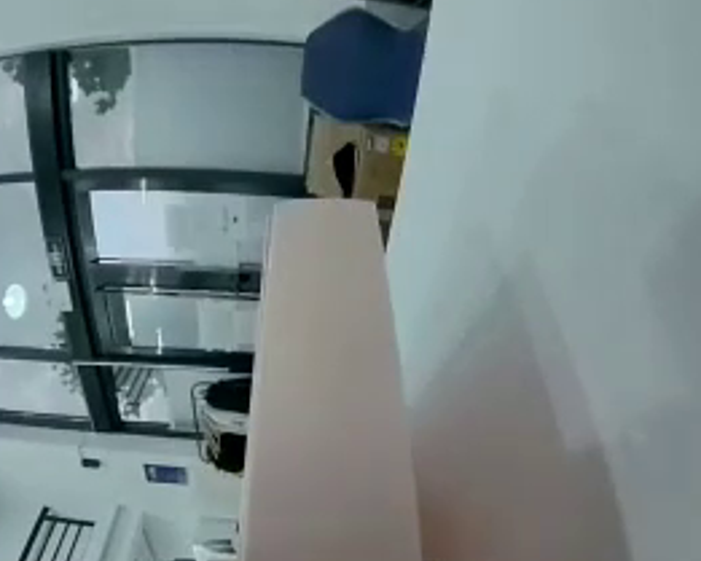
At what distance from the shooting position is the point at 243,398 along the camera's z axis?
3.122 m

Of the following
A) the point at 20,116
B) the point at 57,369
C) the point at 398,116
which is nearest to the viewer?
the point at 398,116

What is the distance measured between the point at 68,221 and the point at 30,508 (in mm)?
3826

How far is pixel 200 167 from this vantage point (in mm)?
2879

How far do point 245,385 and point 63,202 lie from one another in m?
2.085

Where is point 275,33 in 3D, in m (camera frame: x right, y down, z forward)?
(-0.422, -1.529, 2.383)

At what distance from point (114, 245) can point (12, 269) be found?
1.060 meters

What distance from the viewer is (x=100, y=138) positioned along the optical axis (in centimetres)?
267.3

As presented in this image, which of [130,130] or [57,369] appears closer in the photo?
[130,130]

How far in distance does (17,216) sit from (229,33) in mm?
2194

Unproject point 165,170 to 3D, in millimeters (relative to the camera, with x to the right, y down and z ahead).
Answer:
(-1325, -848, 2832)

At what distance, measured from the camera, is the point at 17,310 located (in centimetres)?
305.0

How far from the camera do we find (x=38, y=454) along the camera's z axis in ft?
10.944

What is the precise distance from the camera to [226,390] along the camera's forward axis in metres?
3.179

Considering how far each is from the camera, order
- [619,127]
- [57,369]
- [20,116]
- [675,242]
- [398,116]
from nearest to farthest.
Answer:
1. [675,242]
2. [619,127]
3. [398,116]
4. [20,116]
5. [57,369]

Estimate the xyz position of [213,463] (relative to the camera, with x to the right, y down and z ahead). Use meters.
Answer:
(-1.254, 1.649, 3.320)

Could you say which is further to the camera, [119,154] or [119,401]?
[119,401]

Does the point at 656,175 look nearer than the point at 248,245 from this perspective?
Yes

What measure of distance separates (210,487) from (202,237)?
2637mm

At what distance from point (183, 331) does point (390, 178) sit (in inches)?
88.47

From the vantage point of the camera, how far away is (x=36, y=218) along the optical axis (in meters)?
2.785

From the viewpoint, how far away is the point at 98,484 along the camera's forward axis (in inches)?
140.88

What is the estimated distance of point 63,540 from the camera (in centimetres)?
338.7
